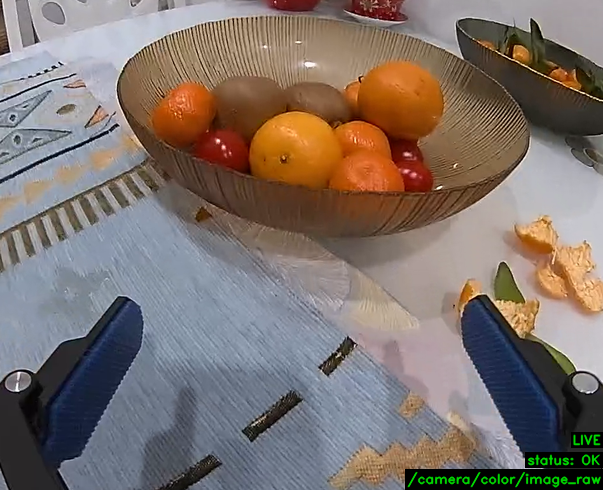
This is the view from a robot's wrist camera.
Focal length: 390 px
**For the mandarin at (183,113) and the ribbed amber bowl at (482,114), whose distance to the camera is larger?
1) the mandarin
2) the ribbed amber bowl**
2

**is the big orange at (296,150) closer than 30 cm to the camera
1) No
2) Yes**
2

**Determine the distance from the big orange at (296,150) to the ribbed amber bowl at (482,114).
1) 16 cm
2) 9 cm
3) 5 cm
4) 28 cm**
1

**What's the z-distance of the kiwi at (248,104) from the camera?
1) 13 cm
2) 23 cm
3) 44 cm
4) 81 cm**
2

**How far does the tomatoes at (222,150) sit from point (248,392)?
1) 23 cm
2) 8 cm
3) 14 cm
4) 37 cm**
3

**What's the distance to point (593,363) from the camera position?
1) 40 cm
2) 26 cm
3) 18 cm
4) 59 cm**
3

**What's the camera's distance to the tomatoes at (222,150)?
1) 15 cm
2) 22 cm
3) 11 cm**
2

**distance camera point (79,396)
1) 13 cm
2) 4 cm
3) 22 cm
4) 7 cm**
4

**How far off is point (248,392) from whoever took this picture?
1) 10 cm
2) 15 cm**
2

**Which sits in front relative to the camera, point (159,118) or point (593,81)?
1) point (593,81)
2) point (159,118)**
2

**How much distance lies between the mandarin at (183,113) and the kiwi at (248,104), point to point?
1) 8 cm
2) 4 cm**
2

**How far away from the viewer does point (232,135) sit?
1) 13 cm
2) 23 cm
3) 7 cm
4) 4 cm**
2

